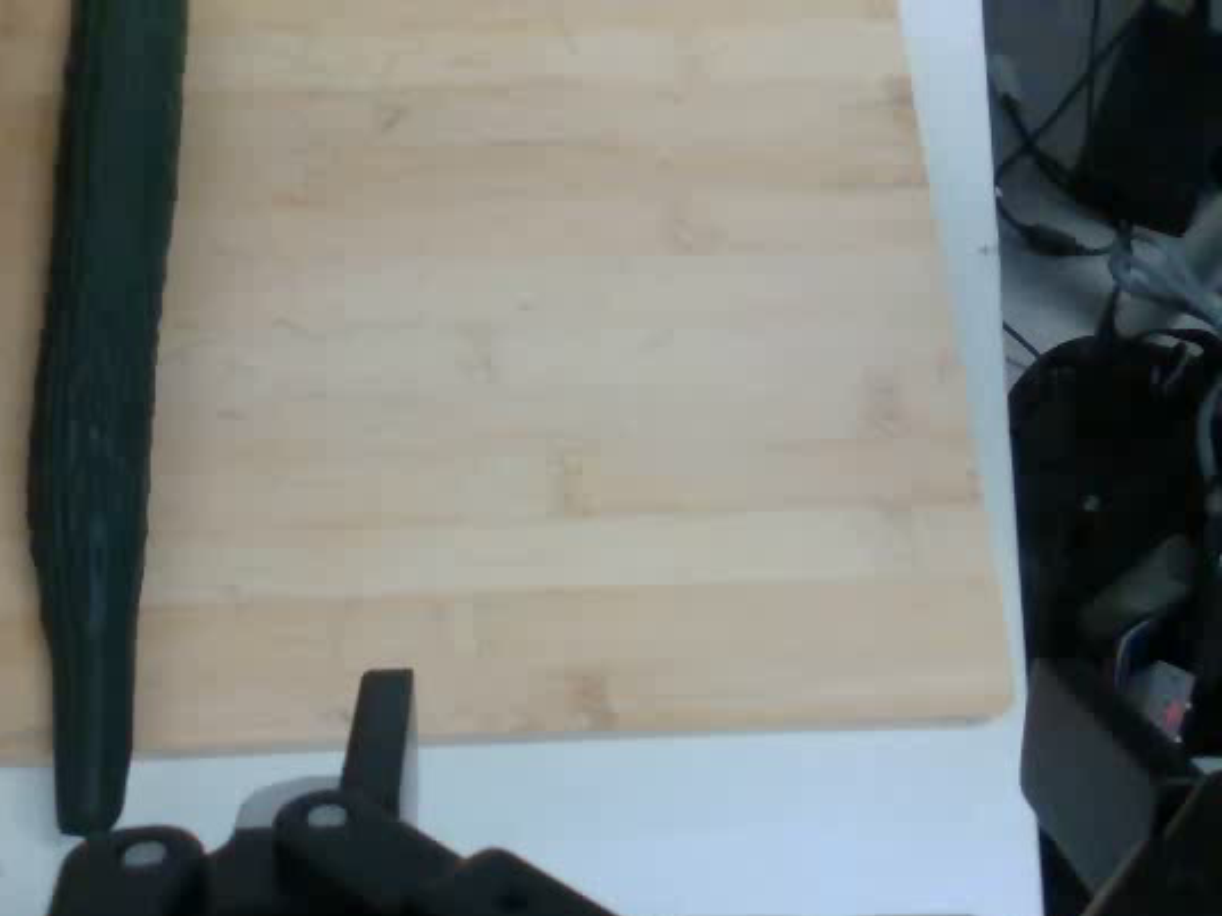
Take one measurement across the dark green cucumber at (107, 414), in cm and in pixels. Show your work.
Actual size ≈ 3.3 cm
Endpoints: (35, 409), (149, 418)
Size in pixels = √((149 − 35)² + (418 − 409)²) = 114 px
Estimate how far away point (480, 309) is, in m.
0.46
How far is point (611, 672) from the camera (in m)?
0.42
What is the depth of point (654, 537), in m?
0.43
